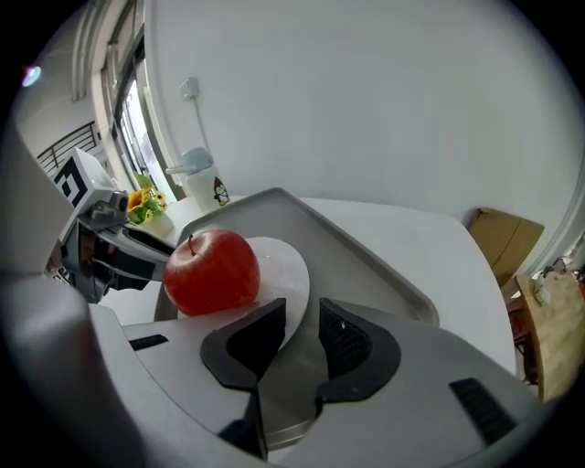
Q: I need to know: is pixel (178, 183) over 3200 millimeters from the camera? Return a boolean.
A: false
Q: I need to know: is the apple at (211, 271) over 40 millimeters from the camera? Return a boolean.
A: true
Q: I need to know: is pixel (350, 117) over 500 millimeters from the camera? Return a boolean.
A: false
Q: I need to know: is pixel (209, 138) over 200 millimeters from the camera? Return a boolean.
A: true
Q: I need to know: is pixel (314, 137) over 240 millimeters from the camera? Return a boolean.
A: true
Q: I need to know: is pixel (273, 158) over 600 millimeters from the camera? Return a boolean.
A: false
